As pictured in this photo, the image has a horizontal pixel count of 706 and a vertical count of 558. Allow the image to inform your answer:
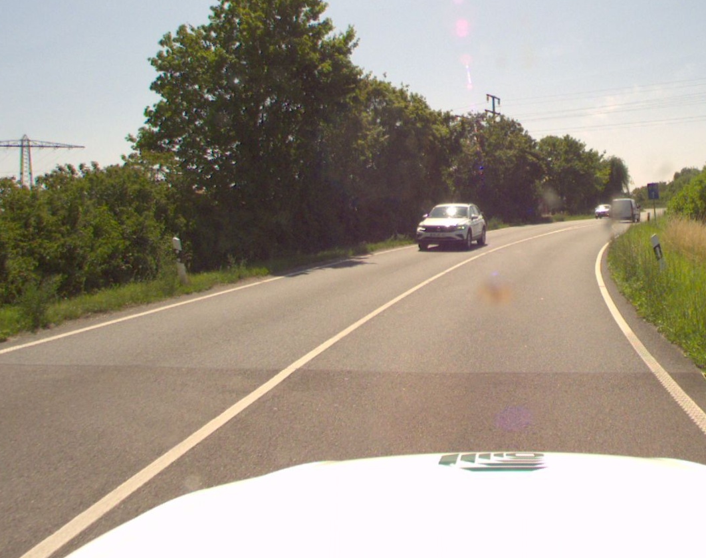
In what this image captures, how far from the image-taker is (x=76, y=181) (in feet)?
47.9

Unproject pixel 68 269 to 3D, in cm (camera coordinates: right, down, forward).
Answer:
(-489, -23, 1278)

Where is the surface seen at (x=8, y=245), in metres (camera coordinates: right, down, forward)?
(-5.59, -0.63, 12.18)

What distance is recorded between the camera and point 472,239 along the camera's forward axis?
22.9 metres

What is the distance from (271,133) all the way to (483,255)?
748cm

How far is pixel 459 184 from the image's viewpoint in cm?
4128

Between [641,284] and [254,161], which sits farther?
[254,161]

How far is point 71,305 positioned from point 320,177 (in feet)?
46.8

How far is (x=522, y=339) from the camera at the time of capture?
7.46 metres

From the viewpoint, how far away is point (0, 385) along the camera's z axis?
648 centimetres

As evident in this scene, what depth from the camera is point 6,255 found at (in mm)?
11857

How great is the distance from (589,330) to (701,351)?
6.12 feet

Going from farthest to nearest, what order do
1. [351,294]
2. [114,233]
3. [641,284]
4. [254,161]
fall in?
[254,161], [114,233], [351,294], [641,284]

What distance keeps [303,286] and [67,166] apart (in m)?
5.84

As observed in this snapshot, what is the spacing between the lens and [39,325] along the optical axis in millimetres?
9315

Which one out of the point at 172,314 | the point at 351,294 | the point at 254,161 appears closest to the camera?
the point at 172,314

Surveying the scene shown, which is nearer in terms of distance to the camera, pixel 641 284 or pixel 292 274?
pixel 641 284

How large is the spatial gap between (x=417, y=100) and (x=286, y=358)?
27.5 meters

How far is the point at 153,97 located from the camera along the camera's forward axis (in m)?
22.6

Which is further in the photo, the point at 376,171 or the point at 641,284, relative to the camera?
the point at 376,171

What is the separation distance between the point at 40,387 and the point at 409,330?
3.86m

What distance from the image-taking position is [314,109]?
2006cm

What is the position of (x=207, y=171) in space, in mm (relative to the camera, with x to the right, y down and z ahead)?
(-3833, -2961, 18646)
